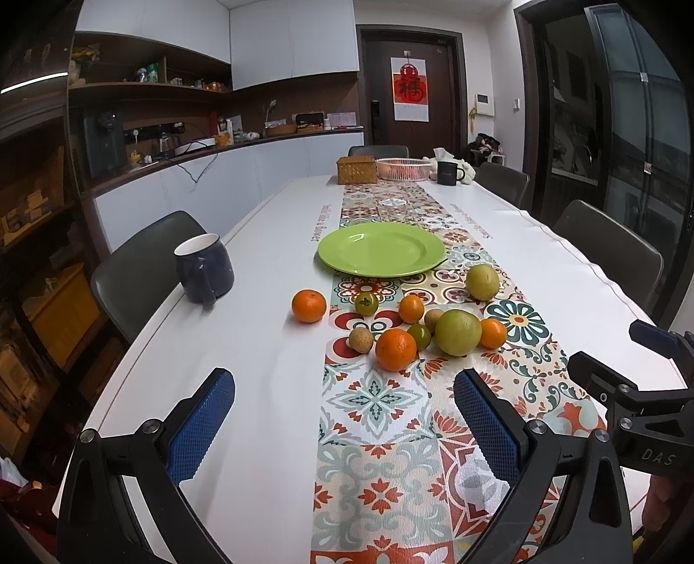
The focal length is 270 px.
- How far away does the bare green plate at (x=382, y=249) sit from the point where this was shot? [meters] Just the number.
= 0.469
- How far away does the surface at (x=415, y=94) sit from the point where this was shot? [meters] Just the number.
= 1.896
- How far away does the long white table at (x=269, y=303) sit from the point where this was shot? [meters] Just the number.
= 0.364
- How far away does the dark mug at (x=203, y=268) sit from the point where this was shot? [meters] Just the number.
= 0.327
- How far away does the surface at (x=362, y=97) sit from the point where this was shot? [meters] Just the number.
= 1.812
